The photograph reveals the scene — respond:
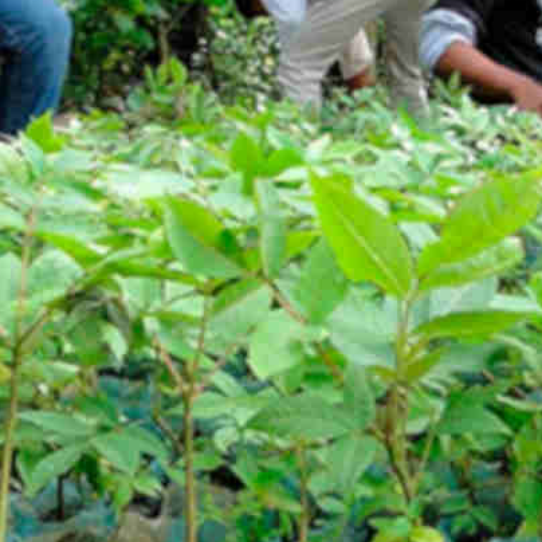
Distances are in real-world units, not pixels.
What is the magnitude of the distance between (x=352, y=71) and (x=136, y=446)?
3719mm

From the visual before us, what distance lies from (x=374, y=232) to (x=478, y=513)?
0.54 meters

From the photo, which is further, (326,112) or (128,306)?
(326,112)

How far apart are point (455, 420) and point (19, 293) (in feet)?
1.29

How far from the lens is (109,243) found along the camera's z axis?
43.7 inches

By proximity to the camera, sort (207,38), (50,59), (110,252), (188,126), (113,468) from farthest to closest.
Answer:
(207,38) > (50,59) > (188,126) > (113,468) > (110,252)

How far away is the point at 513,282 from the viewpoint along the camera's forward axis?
5.17 feet

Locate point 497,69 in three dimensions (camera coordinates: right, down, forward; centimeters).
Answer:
(61, -54, 325)

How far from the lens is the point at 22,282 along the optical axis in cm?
109

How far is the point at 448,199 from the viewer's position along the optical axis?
4.26 feet

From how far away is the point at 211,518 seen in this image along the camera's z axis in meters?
1.33

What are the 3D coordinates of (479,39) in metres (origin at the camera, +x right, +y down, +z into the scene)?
(0.58, -0.64, 3.36)

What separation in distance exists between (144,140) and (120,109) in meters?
2.27

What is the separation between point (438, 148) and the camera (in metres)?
1.65

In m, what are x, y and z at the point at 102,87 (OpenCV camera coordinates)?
(-0.77, -0.84, 5.74)

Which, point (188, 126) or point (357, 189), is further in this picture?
point (188, 126)

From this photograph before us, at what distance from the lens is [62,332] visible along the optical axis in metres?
1.12

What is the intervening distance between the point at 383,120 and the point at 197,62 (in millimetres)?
3350

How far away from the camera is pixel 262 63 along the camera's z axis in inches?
269

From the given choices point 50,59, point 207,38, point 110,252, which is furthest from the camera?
point 207,38

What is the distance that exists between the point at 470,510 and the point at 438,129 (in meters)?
1.09

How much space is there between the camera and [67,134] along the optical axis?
6.93 feet

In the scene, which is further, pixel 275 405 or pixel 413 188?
pixel 413 188
